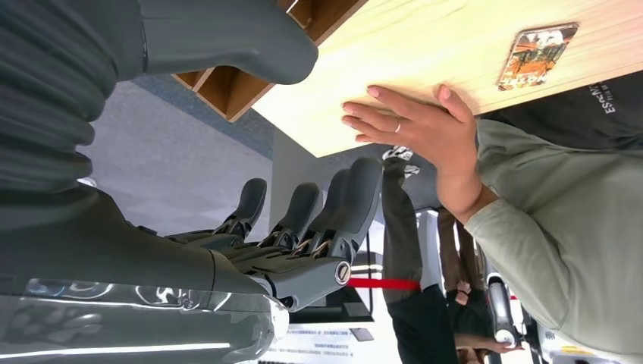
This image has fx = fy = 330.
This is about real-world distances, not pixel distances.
- the point at (375,124) / the point at (612,28) distance: 0.256 m
- the point at (196,142) depth estimate: 2.260 m
- nearer the camera, the point at (559,151) or the point at (378,123): the point at (378,123)
- measured depth of the point at (377,101): 0.433 m
- the point at (633,235) camera depth: 0.526 m
- depth at the point at (612,28): 0.322 m
- straight-line distance the point at (196,142) to the point at (378,123): 2.065 m
